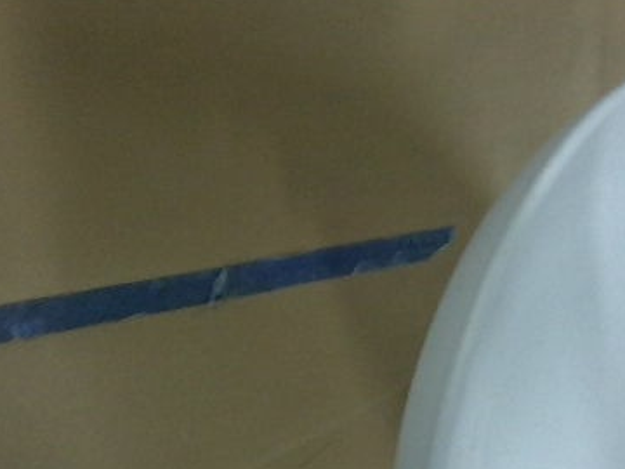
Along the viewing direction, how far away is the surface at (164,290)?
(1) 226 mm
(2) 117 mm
1
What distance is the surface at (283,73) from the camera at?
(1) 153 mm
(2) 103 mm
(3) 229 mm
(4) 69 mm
3
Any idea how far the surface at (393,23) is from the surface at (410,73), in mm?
16 mm
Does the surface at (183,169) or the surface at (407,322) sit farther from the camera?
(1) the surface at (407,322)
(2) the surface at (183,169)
1
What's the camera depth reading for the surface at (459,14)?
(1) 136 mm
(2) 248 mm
2
